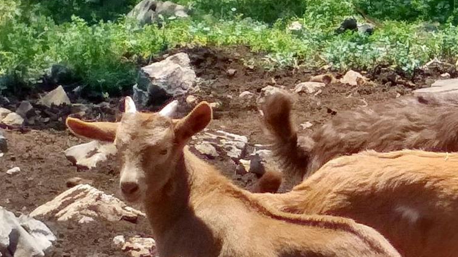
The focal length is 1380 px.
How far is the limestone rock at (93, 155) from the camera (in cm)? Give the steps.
Edges: (66, 158), (116, 148)
Real size ≈ 30.6 cm
Size in pixels = √((116 − 66)² + (158 − 148)²) = 51 px
Distance from the camera = focal length × real size ÷ size in pixels = 1380 × 30.6 ÷ 51 = 828.0 cm
